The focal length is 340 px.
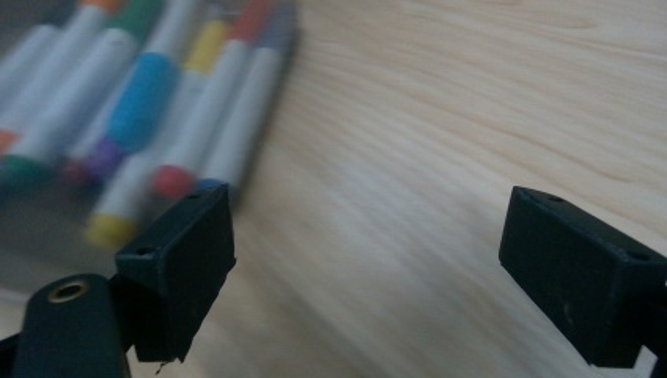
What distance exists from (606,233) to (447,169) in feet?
0.255

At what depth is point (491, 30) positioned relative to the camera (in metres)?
0.191

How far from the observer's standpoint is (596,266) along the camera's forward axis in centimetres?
6.5

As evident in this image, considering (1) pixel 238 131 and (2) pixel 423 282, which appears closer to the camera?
(2) pixel 423 282

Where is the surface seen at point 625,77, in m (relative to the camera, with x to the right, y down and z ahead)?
(0.138, -0.052, 0.160)

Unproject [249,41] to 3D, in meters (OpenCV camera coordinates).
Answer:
(-0.044, -0.076, 0.177)

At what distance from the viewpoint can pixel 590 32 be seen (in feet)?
0.594

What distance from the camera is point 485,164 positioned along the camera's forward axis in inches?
5.59

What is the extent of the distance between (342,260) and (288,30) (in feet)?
0.453

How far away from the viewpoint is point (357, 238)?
0.425 feet

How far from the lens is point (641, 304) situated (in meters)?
0.061

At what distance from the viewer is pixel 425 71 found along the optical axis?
178 millimetres

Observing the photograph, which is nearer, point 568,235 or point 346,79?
point 568,235

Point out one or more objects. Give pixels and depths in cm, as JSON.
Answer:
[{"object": "blurred markers", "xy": [158, 101], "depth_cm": 14.4}]

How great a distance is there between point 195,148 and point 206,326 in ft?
0.226

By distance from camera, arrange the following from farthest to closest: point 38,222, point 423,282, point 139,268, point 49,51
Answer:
point 49,51
point 38,222
point 423,282
point 139,268

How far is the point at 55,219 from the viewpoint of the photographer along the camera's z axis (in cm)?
14.1

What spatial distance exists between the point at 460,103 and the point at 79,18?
19.9 cm
